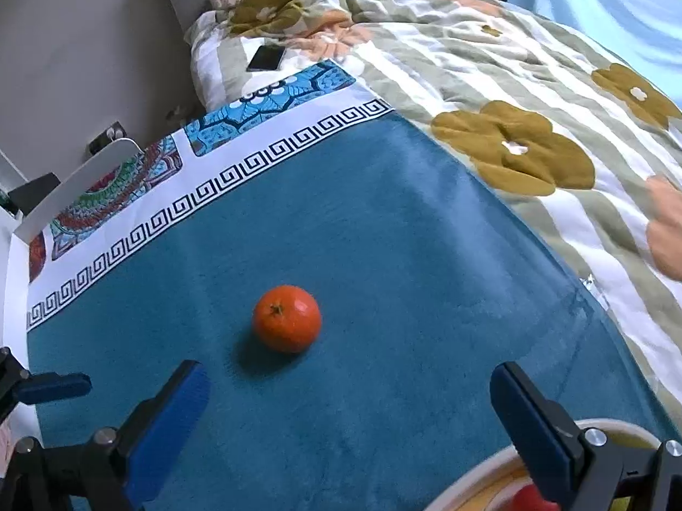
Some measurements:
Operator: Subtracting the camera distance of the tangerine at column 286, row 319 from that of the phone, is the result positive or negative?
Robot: positive
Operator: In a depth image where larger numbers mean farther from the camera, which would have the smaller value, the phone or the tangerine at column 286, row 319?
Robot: the tangerine
